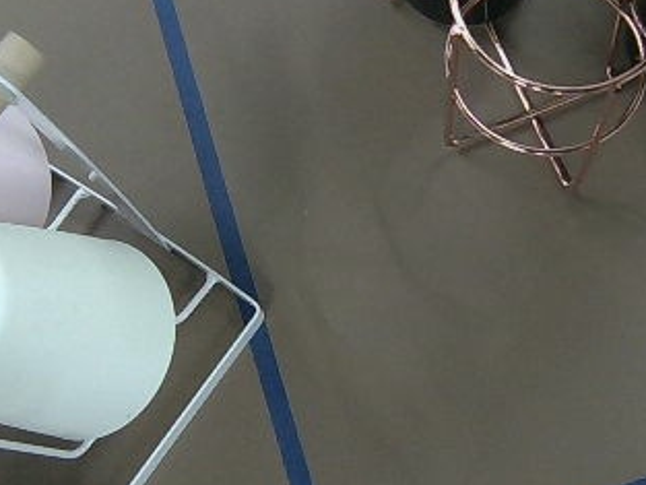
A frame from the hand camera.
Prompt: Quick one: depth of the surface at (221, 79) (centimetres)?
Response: 48.5 cm

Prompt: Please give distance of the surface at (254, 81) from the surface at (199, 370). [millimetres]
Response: 146 mm

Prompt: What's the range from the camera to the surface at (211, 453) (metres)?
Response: 0.433 m

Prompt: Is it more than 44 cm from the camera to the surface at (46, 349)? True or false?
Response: False

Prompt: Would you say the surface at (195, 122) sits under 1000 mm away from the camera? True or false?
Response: True

